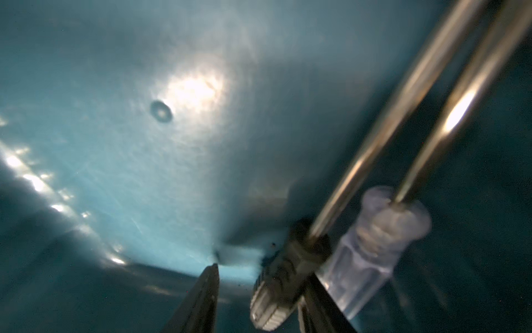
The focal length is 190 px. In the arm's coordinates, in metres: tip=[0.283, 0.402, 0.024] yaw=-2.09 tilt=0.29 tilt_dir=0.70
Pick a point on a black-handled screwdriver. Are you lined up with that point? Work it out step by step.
Black-handled screwdriver: at (280, 284)
Where the gripper would land: (260, 275)
Error right in the picture: about 0.012 m
Error up in the picture: about 0.010 m, after correcting for the viewing angle (in raw pixels, the point is below the landing spot)
Picture right, in the arm's axes = (cos(yaw), sin(yaw)) = (cos(-2.09), sin(-2.09)) = (-0.496, -0.868)
Picture up, in the arm's axes = (-sin(yaw), cos(yaw)) = (0.868, -0.496)
Move = error right * picture right + error up * picture up = 0.012 * (-0.496, -0.868) + 0.010 * (0.868, -0.496) = (0.003, -0.015) m
Goal = tip + move = (0.283, 0.402) + (0.003, -0.015) = (0.286, 0.387) m
Distance to move = sqrt(0.003^2 + (-0.015)^2) = 0.015 m
Lined up (within 0.02 m)? 0.015 < 0.02, so yes
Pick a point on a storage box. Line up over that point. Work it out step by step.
Storage box: at (137, 149)
Where the gripper would land: (260, 275)
Error right in the picture: about -0.042 m
Error up in the picture: about 0.063 m
Picture right, in the arm's axes = (cos(yaw), sin(yaw)) = (cos(-2.09), sin(-2.09)) = (-0.496, -0.868)
Picture up, in the arm's axes = (-sin(yaw), cos(yaw)) = (0.868, -0.496)
Move = error right * picture right + error up * picture up = -0.042 * (-0.496, -0.868) + 0.063 * (0.868, -0.496) = (0.076, 0.005) m
Goal = tip + move = (0.283, 0.402) + (0.076, 0.005) = (0.359, 0.407) m
Distance to move = sqrt(0.076^2 + 0.005^2) = 0.076 m
Lined up before the move (within 0.02 m)? 0.076 >= 0.02, so no
